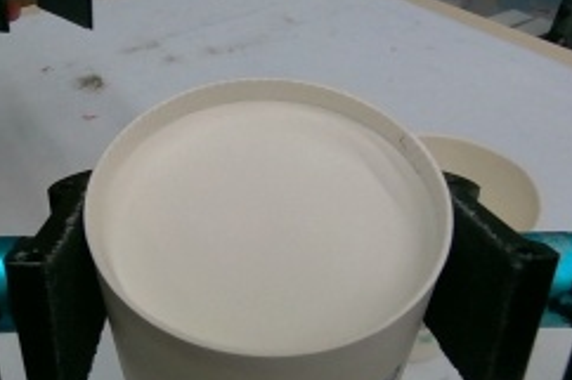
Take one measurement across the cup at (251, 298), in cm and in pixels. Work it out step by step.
Actual span ~ 5.0 cm
Opposite edges: (105, 298), (429, 298)
Span in the image = 429 - 105 = 324 px
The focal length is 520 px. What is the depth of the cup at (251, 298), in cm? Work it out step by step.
Depth = focal length * actual span / span in the image = 520 * 5.0 / 324 = 8.0 cm
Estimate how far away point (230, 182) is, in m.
0.09
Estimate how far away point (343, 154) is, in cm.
9.5
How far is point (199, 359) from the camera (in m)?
0.07
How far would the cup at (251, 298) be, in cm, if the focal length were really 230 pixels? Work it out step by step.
Depth = focal length * actual span / span in the image = 230 * 5.0 / 324 = 3.5 cm
